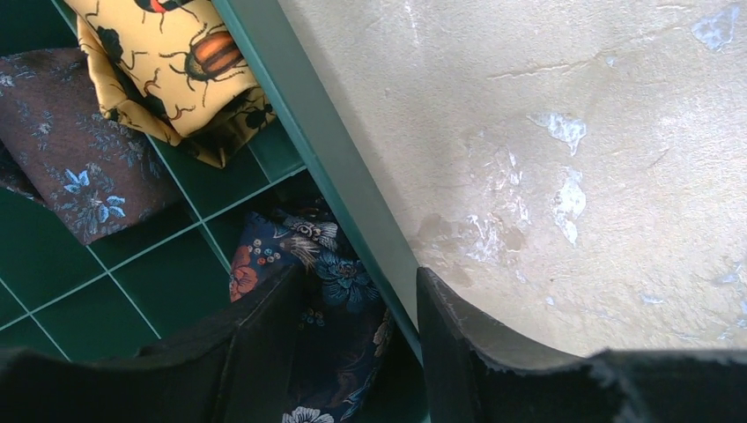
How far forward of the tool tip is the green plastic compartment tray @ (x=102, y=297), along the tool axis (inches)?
Around 1.2in forward.
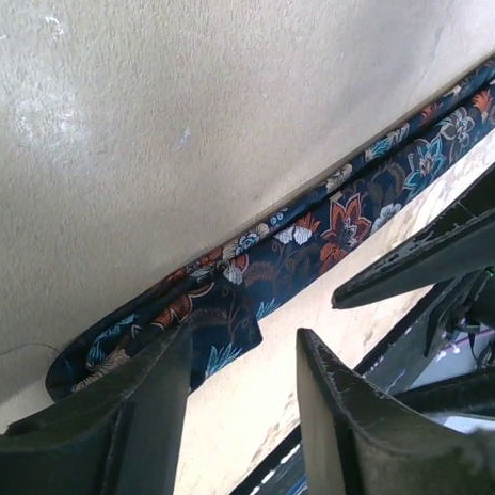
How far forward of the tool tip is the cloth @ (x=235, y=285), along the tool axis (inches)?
Around 0.9in forward.
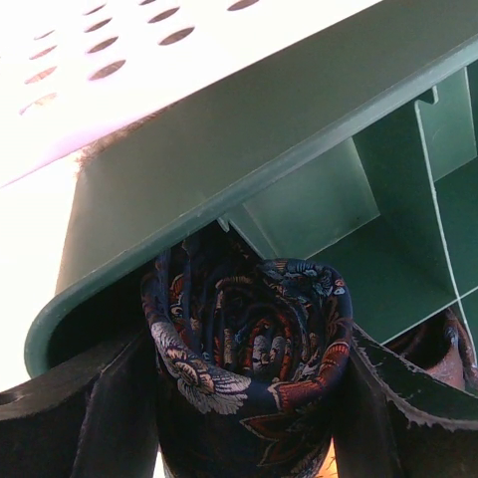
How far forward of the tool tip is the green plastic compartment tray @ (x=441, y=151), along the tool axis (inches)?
Around 3.6in forward.
